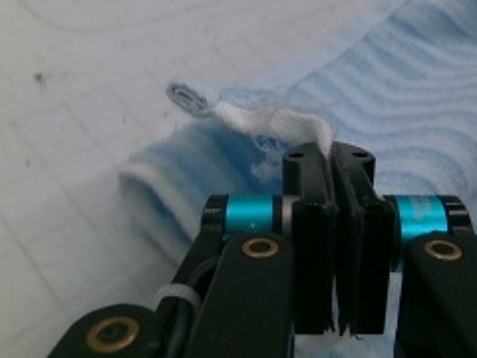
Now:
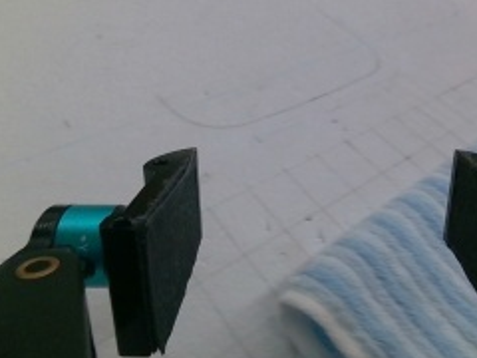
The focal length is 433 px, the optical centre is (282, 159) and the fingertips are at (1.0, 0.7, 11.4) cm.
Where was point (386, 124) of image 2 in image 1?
[258, 35]
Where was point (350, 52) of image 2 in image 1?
out of view
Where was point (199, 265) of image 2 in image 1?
[49, 151]
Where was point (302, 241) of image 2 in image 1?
[156, 134]
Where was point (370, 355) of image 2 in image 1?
[195, 207]
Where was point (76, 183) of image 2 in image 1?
out of view
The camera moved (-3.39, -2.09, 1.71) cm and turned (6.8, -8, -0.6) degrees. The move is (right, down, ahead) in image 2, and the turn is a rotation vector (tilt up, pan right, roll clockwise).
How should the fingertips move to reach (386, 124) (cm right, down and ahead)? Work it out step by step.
In image 1: (258, 35)
Lens distortion: small
With the camera's turn undone = (258, 35) rotated by (-6.8, 8, 0.6) degrees = (319, 89)
Disparity in x = 319 - 386 = -67 px
Pixels from centre = 319 - 282 = 37 px
Depth = (focal length * move right - pixels from centre * move ahead) / disparity = (433 * (-3.39) - 37 * 1.71) / (-67) = (-1467.87 - 63.27) / (-67) = -1531.14 / (-67) = 22.9 cm
Right of the camera = (x - centre x) * depth / focal length = (386 - 282) * 22.9 / 433 = 5.5 cm
Down from the camera = (y - centre y) * depth / focal length = (124 - 159) * 22.9 / 433 = -1.9 cm
Offset = (right, down, depth) - fingertips = (5.5, -1.9, 22.9) - (1.0, 0.7, 11.4) = (4.5, -2.6, 11.5) cm
Would the fingertips close on that exact spot? no
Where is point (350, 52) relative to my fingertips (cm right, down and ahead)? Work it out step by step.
In image 1: out of view, so can't triangulate
Depth: about 27.4 cm
Right of the camera = (x - centre x) * depth / focal length = (350 - 282) * 27.4 / 433 = 4.3 cm
Down from the camera = (y - centre y) * depth / focal length = (52 - 159) * 27.4 / 433 = -6.8 cm
Offset = (right, down, depth) - fingertips = (4.3, -6.8, 27.4) - (1.0, 0.7, 11.4) = (3.3, -7.5, 16.0) cm
Would the fingertips close on that exact spot? no
